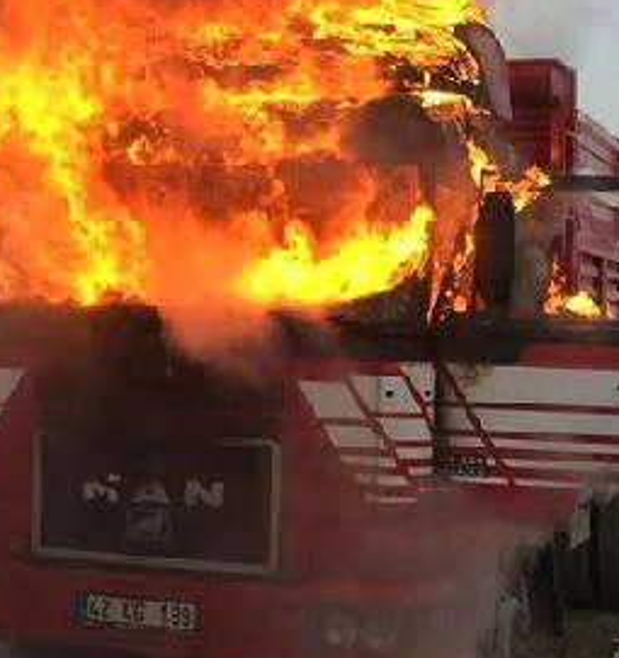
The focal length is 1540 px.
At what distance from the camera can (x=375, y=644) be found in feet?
17.0

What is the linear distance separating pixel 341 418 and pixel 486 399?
0.67 m

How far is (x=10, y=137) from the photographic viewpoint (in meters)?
6.21

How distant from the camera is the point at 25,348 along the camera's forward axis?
5830 millimetres

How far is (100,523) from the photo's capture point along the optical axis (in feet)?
18.8

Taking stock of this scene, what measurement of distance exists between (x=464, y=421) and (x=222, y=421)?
931 mm

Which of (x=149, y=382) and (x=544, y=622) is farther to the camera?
(x=544, y=622)

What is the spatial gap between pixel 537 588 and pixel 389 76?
2539mm

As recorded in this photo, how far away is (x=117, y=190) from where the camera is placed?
594cm

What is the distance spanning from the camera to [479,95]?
601 cm

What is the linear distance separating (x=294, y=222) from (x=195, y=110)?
62 cm

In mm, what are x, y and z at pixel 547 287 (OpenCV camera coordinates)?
(1074, -190, 6988)

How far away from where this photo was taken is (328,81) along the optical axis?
583 centimetres

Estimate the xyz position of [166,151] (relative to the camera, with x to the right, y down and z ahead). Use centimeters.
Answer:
(-55, -68, 587)

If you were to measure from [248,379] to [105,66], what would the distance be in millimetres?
1504

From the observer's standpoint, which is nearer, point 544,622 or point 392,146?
point 392,146

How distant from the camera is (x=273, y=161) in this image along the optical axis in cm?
573

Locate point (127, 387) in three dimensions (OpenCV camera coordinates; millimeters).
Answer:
(-659, 208, 5591)

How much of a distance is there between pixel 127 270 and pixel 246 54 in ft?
3.15

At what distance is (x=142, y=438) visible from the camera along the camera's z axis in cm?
564

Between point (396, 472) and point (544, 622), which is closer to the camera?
point (396, 472)
